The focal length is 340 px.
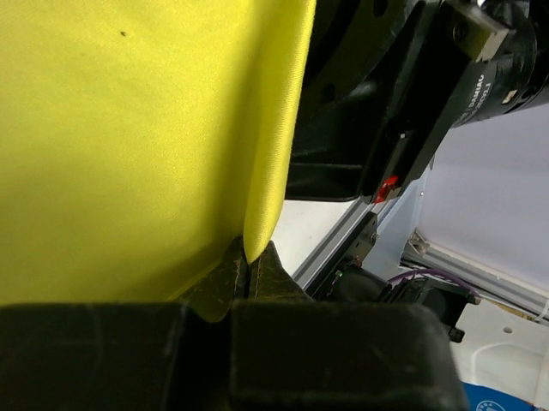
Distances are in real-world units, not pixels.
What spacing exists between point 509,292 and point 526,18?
0.61 m

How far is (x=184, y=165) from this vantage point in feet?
0.47

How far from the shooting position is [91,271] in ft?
0.44

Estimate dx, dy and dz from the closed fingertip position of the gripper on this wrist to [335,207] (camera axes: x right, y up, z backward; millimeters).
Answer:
(75, 18, -196)

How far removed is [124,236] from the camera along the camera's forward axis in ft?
0.45

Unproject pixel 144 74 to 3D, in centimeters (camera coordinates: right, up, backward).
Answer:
(-4.6, 5.0, -12.4)

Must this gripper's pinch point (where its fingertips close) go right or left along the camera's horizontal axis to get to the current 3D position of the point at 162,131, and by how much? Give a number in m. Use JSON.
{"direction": "left", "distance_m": 0.037}

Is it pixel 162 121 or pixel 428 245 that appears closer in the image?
pixel 162 121

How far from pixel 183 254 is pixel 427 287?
11.07 inches

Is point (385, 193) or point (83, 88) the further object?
point (385, 193)

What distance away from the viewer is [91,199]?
124mm

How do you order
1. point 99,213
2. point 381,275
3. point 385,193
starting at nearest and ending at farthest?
point 99,213 < point 385,193 < point 381,275

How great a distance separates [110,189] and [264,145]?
6.1cm

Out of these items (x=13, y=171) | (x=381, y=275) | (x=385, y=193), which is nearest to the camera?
(x=13, y=171)

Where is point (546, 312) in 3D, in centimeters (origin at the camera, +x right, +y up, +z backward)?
(47.5, -17.8, -56.8)

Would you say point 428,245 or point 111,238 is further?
point 428,245

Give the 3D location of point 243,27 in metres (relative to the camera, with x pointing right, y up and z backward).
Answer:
(-0.010, 0.074, -0.137)

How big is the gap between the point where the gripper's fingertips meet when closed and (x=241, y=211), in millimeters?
17

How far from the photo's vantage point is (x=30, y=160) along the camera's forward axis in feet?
0.35

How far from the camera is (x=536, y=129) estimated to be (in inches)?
16.65

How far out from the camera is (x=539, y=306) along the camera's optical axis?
0.58 metres

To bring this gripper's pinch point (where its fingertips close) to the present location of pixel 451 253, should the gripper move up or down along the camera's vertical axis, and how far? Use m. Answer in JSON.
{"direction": "down", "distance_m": 0.073}

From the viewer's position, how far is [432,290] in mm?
334

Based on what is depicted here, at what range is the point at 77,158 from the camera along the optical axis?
0.384ft

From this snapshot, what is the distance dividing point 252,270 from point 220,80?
0.272 feet

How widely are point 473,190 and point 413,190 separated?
9.6 cm

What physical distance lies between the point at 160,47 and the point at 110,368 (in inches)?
4.80
